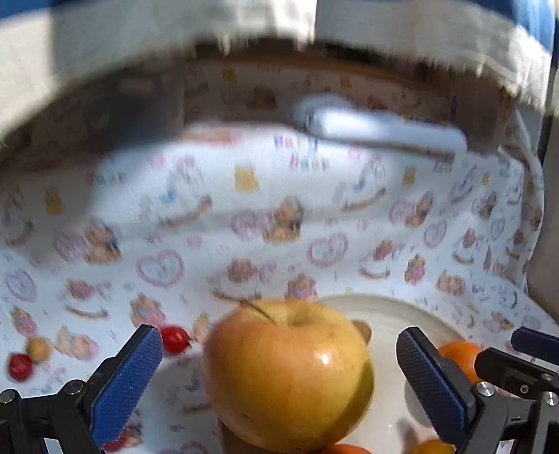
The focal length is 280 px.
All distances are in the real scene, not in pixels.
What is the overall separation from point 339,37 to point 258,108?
10.2 cm

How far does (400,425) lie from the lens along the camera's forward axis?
0.14 meters

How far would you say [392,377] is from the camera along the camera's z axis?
174 mm

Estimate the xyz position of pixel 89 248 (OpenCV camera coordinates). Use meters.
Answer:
(-0.132, 0.013, 0.162)

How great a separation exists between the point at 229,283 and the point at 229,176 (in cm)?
8.7

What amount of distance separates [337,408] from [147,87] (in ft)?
0.69

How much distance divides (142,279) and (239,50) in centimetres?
24.9

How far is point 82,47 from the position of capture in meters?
0.09

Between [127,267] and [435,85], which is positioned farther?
[435,85]

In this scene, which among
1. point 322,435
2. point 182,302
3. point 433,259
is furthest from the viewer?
point 433,259

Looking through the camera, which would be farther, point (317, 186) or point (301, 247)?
point (301, 247)

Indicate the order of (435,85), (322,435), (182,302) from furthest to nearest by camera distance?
(435,85)
(182,302)
(322,435)

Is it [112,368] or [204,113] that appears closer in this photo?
[112,368]

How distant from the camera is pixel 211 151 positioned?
6.55 inches

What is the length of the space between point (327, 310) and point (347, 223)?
0.314ft

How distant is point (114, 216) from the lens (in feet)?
0.52

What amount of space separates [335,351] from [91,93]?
209mm

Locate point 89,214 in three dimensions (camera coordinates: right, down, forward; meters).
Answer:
(-0.122, -0.010, 0.151)

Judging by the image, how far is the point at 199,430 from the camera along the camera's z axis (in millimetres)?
140

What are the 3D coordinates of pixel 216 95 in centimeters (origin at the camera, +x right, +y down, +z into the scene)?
(-6.1, -13.0, 24.9)

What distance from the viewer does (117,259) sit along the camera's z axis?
17.4 cm

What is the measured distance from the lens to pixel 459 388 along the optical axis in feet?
0.19

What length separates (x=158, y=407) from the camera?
15.0 cm
